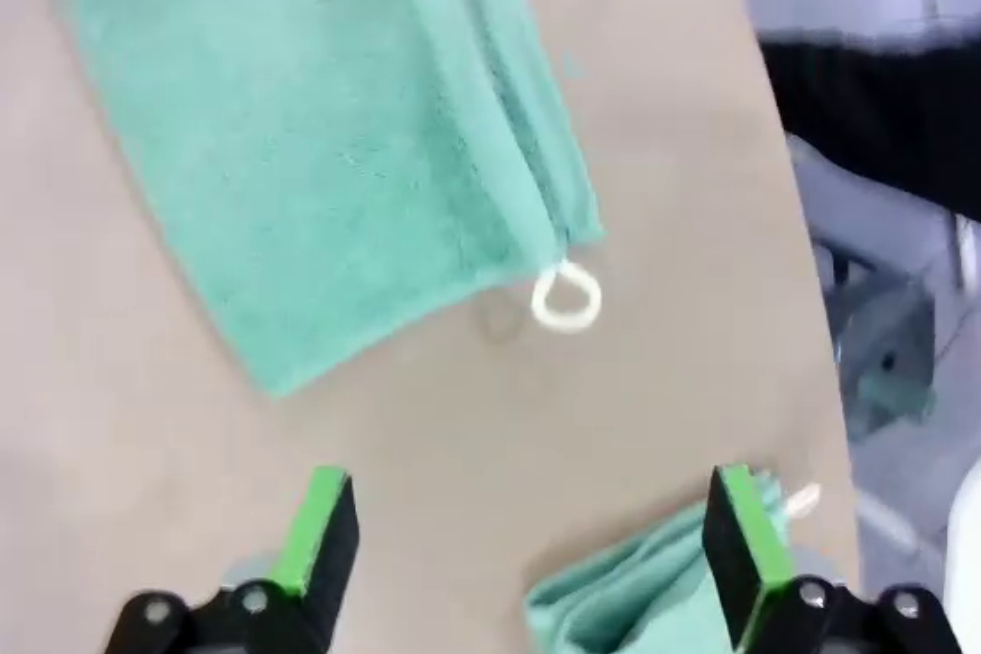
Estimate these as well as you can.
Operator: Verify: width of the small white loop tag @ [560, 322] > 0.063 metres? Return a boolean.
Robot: False
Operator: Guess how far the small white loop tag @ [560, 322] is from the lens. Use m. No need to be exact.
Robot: ~0.31 metres.
